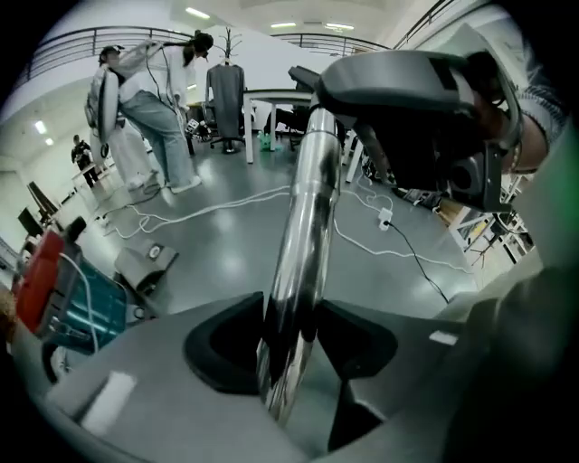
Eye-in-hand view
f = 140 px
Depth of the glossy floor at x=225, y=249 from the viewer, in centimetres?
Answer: 60.3 centimetres
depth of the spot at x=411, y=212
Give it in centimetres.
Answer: 101.5 centimetres
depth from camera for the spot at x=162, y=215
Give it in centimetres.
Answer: 72.6 centimetres
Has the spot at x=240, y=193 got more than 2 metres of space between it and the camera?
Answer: no
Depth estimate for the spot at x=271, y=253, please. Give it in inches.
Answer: 23.9 inches
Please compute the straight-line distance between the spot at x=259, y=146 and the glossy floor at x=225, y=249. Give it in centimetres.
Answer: 219.7 centimetres
